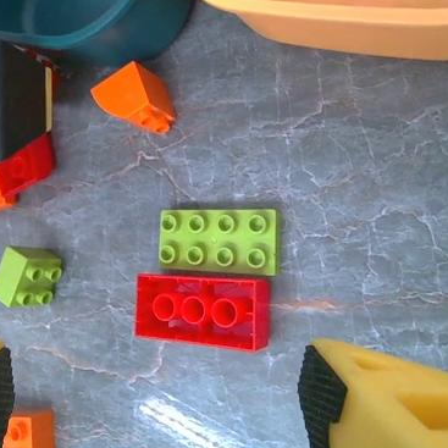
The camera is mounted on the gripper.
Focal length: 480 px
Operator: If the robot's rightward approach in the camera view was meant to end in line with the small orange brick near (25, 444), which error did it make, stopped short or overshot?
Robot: overshot
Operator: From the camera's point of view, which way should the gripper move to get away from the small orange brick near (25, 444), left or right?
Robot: right
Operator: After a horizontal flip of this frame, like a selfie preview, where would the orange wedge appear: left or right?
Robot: right
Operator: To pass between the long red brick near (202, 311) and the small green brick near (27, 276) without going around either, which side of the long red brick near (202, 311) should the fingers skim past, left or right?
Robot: left
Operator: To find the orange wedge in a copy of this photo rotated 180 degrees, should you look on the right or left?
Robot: right
